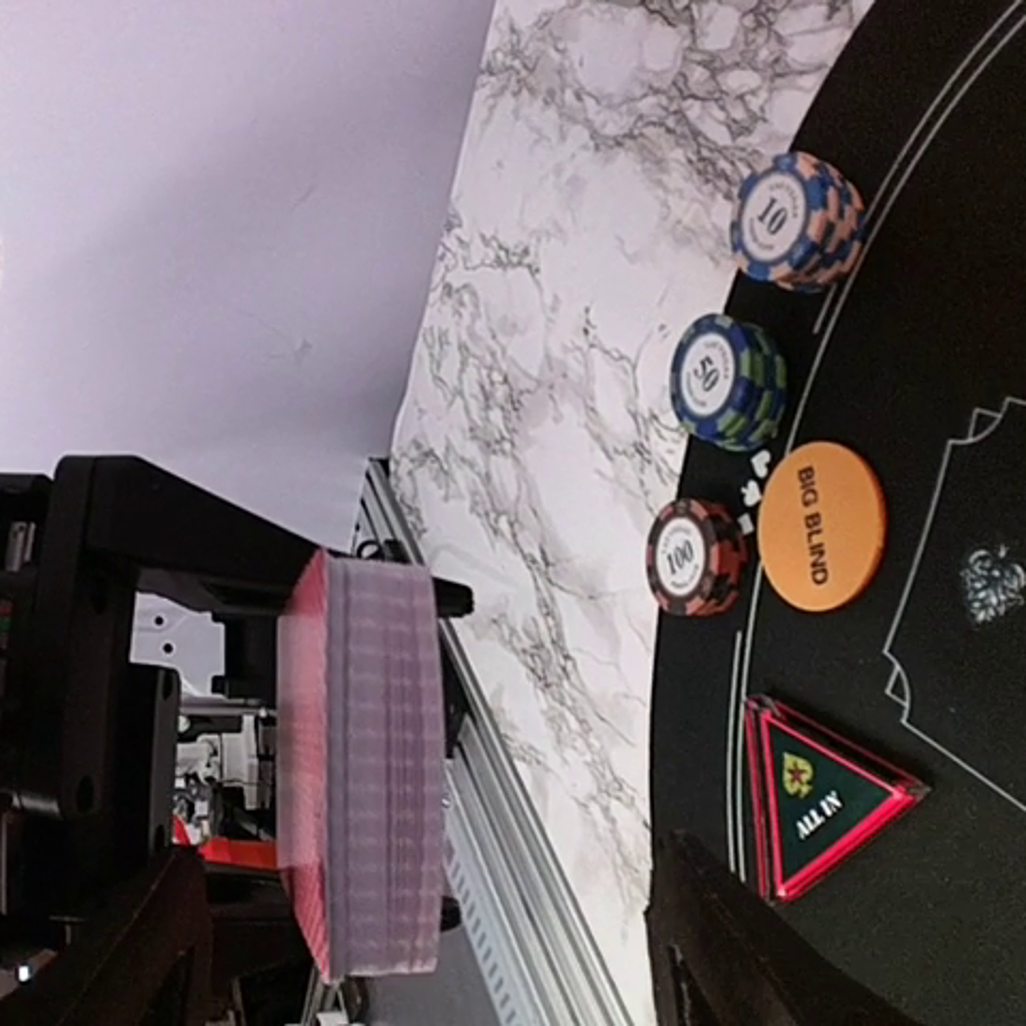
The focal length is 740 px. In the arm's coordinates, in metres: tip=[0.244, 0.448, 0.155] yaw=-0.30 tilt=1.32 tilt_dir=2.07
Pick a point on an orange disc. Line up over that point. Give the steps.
Orange disc: pixel (821, 518)
Where the gripper would land: (430, 881)
Offset right in the picture ≈ -0.037 m, ignoring height (the point only appears right of the landing spot because of the viewpoint)
Offset up in the picture ≈ 0.073 m
Picture right, in the arm's axes = (cos(yaw), sin(yaw)) = (cos(-0.30), sin(-0.30)) = (0.955, -0.296)
Picture up, in the arm's axes = (-sin(yaw), cos(yaw)) = (0.296, 0.955)
Move = offset right × picture right + offset up × picture up = -0.037 × (0.955, -0.296) + 0.073 × (0.296, 0.955) = (-0.014, 0.081) m
Goal = tip + move = (0.244, 0.448) + (-0.014, 0.081) = (0.230, 0.529) m
Distance to move = √((-0.014)² + 0.081²) = 0.082 m
Already lined up (within 0.02 m)? 0.082 ≥ 0.02, so no
